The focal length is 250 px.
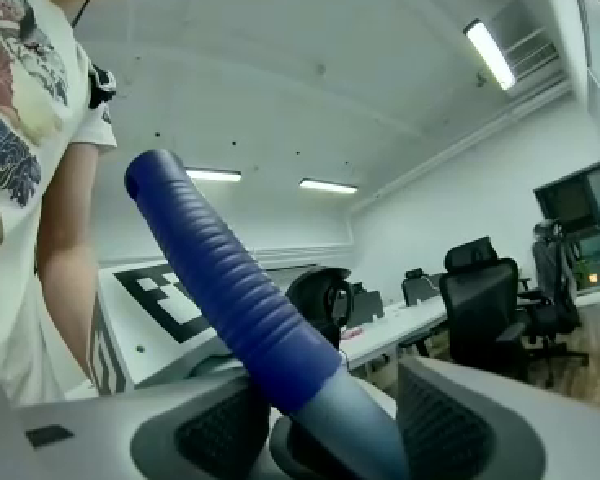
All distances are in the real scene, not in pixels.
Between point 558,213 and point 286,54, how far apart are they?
169.87 inches

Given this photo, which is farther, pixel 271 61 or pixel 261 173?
pixel 261 173

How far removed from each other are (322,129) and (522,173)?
127.23 inches

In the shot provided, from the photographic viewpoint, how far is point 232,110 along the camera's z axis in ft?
10.01

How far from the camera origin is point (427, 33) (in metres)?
2.19

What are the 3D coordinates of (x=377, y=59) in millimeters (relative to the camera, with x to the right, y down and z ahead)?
(907, -2259, 2572)

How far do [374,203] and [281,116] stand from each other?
287.3 cm

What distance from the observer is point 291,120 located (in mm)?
3418

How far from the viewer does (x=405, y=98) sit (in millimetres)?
3208

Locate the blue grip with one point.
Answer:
(237, 280)

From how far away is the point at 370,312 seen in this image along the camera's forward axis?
2010 millimetres

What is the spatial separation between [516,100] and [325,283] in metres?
4.19

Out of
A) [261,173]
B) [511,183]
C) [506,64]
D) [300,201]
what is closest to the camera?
[506,64]

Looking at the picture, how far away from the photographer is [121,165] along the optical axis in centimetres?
349.4

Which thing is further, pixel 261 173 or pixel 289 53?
pixel 261 173

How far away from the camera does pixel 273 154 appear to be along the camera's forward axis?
4060 millimetres

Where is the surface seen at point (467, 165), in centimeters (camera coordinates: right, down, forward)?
(281.2, -128.7, 353.3)

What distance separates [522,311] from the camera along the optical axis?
4.625 feet
